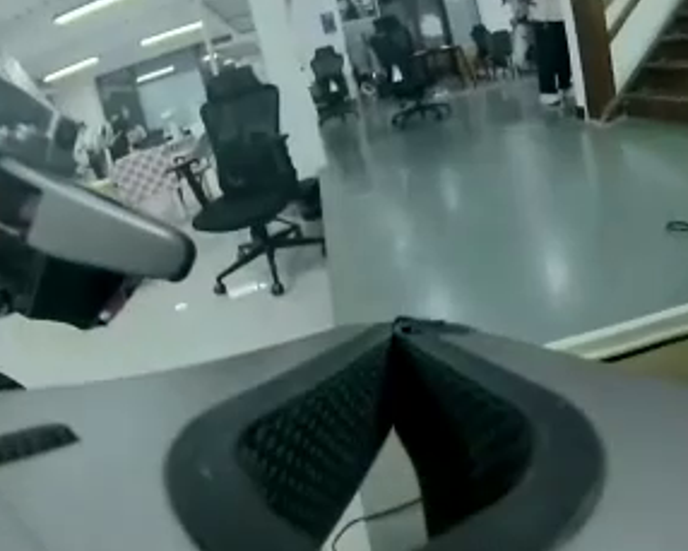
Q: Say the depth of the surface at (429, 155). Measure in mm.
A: Approximately 2326mm
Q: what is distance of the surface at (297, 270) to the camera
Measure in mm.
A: Approximately 2222mm
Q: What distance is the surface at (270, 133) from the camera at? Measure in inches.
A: Approximately 80.0in
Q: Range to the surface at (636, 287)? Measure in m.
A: Approximately 0.781m
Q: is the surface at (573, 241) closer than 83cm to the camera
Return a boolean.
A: False
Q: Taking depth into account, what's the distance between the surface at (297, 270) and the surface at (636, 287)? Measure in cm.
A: Approximately 176.0cm
